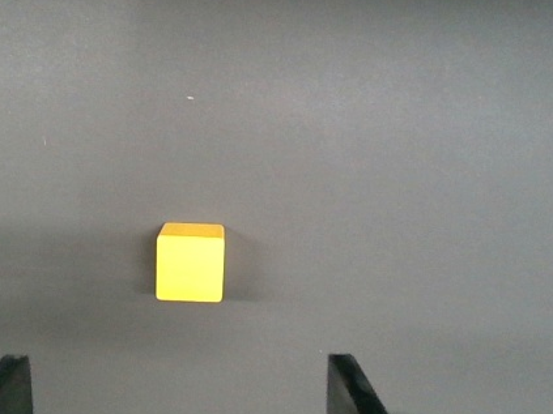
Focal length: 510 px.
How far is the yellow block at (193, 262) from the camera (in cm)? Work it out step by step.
Real size: about 5.0 cm
Edges: (156, 261), (224, 263)
Size in the image = sqrt((224 - 156)^2 + (263 - 261)^2) = 68 px
Depth = focal length * real size / size in the image = 510 * 5.0 / 68 = 37.5 cm
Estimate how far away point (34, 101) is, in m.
0.408
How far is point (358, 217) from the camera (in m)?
0.417
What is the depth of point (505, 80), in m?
0.398
